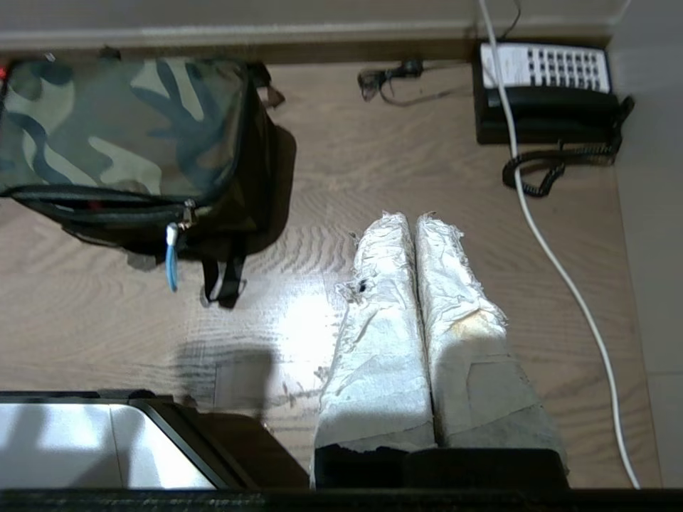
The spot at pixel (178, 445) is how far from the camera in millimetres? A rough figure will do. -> That's 403 mm.
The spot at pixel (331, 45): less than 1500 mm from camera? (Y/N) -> Y
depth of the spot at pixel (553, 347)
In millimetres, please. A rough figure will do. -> About 631 mm.
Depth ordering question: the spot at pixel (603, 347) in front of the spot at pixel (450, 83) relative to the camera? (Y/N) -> Y
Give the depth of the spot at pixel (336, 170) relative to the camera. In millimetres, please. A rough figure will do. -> It's roughly 736 mm from the lens.
